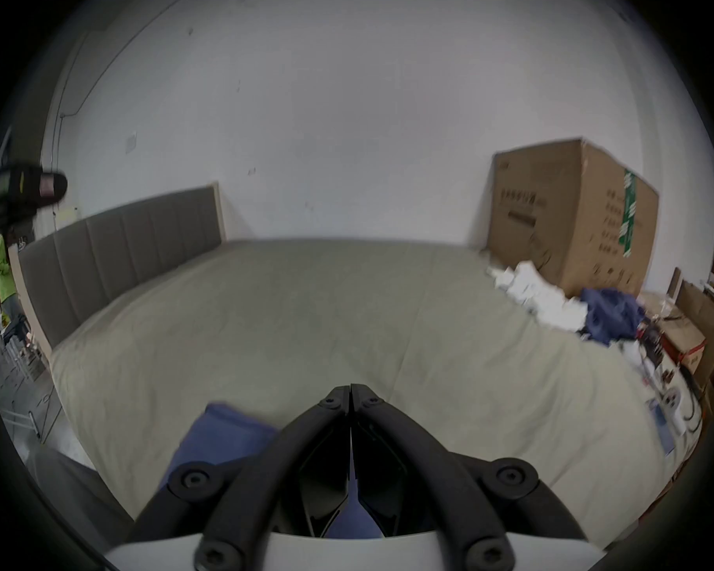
I want to know how far the spot at pixel (x=430, y=286) is from the camera.

23.7 inches

The spot at pixel (x=197, y=255): more than 75 inches from the lens or not?

No

What's the camera's distance to the spot at pixel (x=493, y=443)?

7.8 inches

Camera-to-spot at pixel (x=418, y=229) range?

42.1 inches

What's the z-distance of the spot at pixel (x=445, y=219) from the camera?

40.4 inches

Estimate the distance between the camera and the spot at pixel (x=285, y=215).

44.9 inches

From this vantage point, how far off is the spot at pixel (x=400, y=158)?

36.8 inches

